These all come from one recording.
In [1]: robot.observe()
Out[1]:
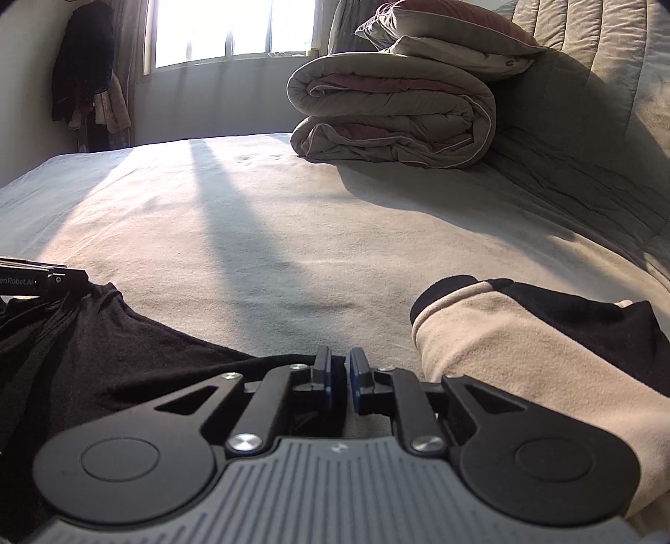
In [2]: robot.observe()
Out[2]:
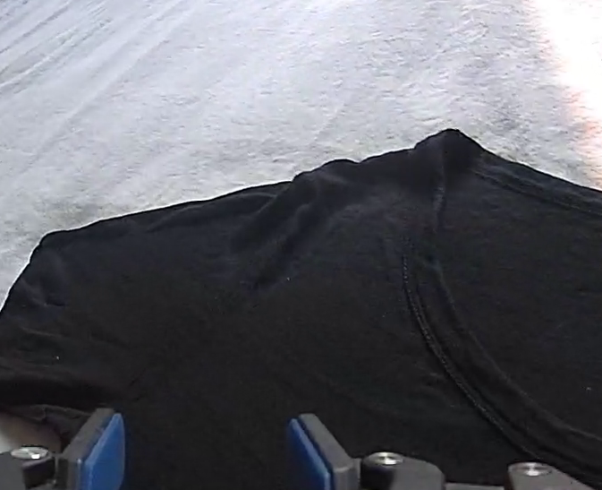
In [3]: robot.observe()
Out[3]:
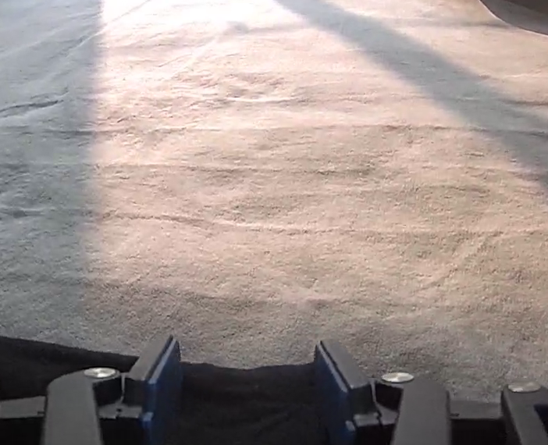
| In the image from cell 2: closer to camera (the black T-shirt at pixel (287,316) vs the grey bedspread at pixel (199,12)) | The black T-shirt. |
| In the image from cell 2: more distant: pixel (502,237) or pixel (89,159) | Pixel (89,159). |
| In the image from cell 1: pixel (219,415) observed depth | 6.8 cm. |
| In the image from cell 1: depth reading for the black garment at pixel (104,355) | 15.5 cm. |
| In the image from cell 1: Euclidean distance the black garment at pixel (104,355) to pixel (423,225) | 33.2 cm. |
